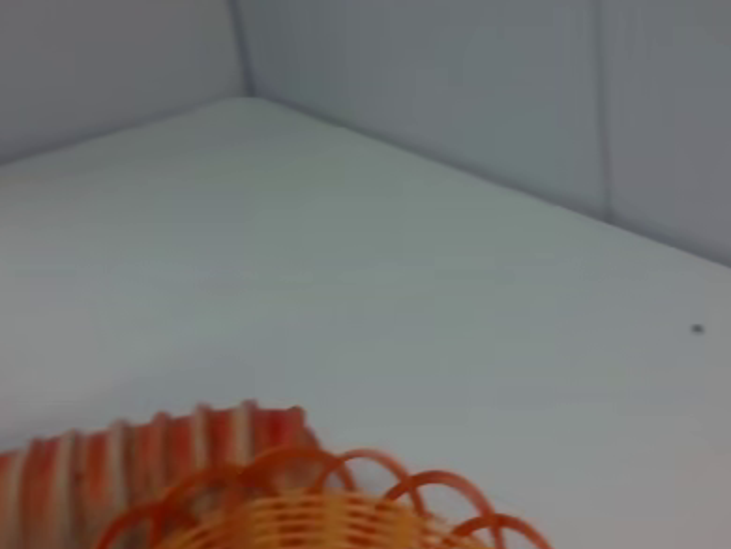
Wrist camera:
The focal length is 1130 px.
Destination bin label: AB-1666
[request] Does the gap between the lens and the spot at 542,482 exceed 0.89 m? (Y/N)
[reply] N
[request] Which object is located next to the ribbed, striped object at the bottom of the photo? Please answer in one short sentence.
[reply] A woven basket is next to the ribbed, striped object.
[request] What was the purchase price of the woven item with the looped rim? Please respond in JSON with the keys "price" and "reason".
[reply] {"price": null, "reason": "The price cannot be determined from the photo."}
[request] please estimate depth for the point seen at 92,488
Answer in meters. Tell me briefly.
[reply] I'd say 0.399 m.
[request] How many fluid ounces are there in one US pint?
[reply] 16 US fluid ounces
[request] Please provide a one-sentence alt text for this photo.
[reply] A woven basket with a looped orange rim and a ribbed red and cream object appear at the bottom edge of a plain pale surface enclosed by grey panels.
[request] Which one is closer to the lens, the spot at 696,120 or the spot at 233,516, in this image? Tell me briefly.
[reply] The spot at 233,516 is nearer.
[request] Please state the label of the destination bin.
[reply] The destination bin label is AB-1666.
